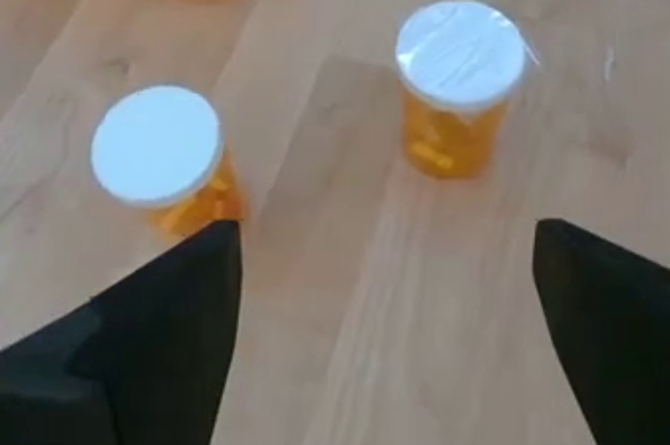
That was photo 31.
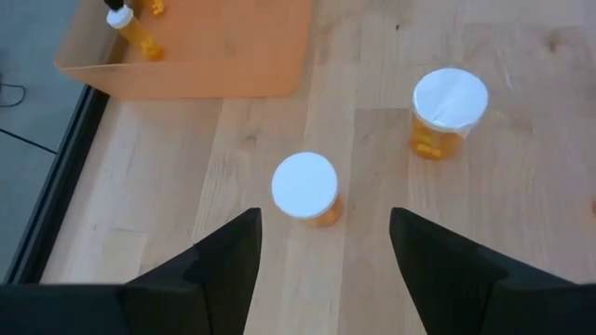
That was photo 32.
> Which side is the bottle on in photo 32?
Left.
